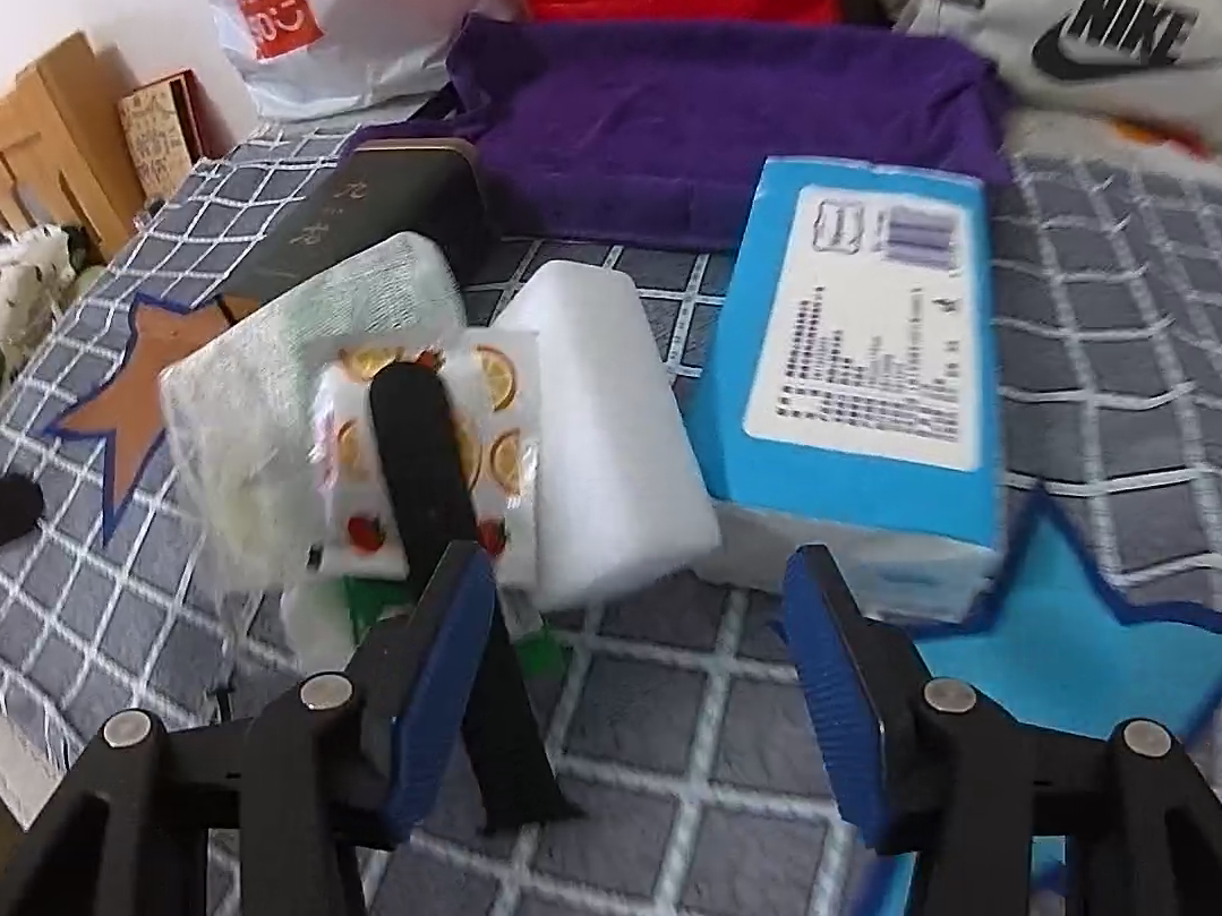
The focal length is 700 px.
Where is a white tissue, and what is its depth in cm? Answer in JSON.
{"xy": [625, 513], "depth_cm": 15.6}
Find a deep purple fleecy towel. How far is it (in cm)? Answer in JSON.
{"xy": [607, 130], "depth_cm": 40.1}
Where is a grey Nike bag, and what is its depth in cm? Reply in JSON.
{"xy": [1104, 2], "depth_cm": 31.4}
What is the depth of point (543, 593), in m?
0.171
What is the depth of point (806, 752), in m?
0.173
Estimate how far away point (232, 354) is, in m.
0.189
